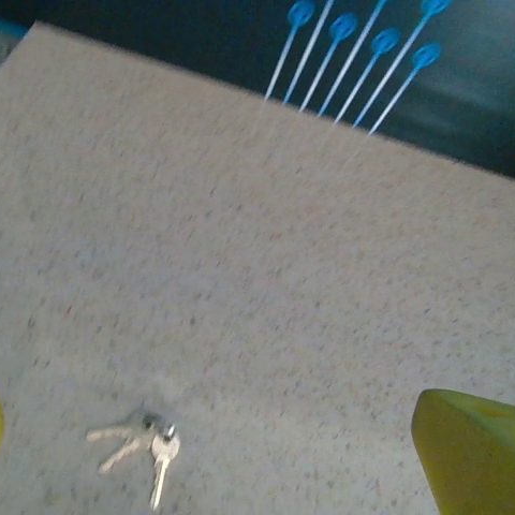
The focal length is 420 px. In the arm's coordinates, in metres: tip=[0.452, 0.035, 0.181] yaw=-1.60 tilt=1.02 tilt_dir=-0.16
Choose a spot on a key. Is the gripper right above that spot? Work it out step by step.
Key: pixel (164, 445)
Going straight down, the gripper lands at: (141, 466)
Offset right in the image ≈ 0.012 m
Offset up in the image ≈ 0.010 m
Image right, in the arm's axes = (cos(yaw), sin(yaw)) = (cos(-1.60), sin(-1.60)) = (-0.029, -1.000)
Image up, in the arm's axes = (-sin(yaw), cos(yaw)) = (1.000, -0.029)
Move = offset right * image right + offset up * image up = 0.012 * (-0.029, -1.000) + 0.010 * (1.000, -0.029) = (0.010, -0.012) m
Goal = tip + move = (0.452, 0.035) + (0.010, -0.012) = (0.462, 0.023) m
Length of the move = sqrt(0.010^2 + (-0.012)^2) = 0.016 m
Lined up (within 0.02 m)? 0.016 < 0.02, so yes
